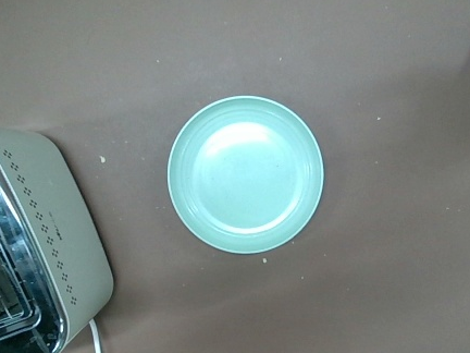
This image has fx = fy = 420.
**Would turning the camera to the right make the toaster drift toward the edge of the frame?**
Yes.

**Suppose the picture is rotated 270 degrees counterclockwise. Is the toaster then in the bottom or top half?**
Top.

